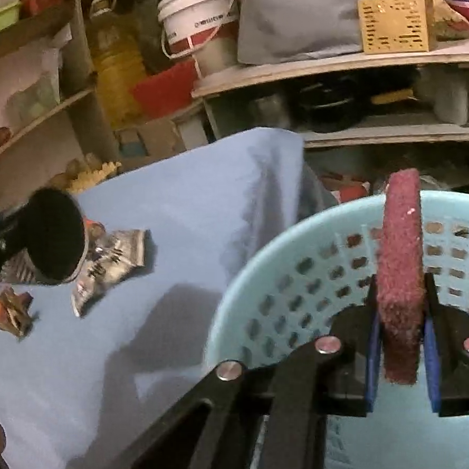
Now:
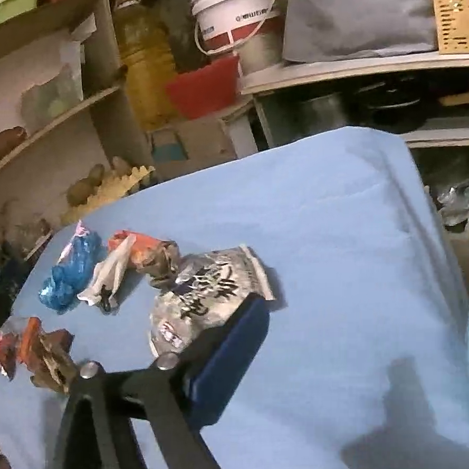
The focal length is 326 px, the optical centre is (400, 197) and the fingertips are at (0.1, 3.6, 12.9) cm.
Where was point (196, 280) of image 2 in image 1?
[104, 251]
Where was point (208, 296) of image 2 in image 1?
[105, 261]
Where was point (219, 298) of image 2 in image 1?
[112, 263]
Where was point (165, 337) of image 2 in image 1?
[78, 290]
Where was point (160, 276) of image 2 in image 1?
[89, 249]
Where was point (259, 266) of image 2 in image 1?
[141, 241]
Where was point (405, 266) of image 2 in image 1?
[228, 247]
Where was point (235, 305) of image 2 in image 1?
[122, 269]
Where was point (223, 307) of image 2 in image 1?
[114, 269]
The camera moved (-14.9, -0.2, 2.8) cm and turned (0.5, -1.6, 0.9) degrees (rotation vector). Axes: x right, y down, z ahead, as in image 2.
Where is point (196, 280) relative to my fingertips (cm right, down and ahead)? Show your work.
Match in image 1: (104, 251)
Lens distortion: too large to triangulate
Estimated depth ~ 22.2 cm
Right of the camera ~ -16.7 cm
Down from the camera ~ 6.7 cm
From the fingertips = (right, down, depth) - fingertips = (-16.7, 6.7, 22.2) - (0.1, 3.6, 12.9) = (-16.8, 3.1, 9.3) cm
Between the fingers? no
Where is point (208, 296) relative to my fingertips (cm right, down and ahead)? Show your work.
Match in image 1: (105, 261)
Lens distortion: too large to triangulate
Estimated depth ~ 20.2 cm
Right of the camera ~ -14.2 cm
Down from the camera ~ 7.3 cm
From the fingertips = (right, down, depth) - fingertips = (-14.2, 7.3, 20.2) - (0.1, 3.6, 12.9) = (-14.3, 3.7, 7.3) cm
Between the fingers? no
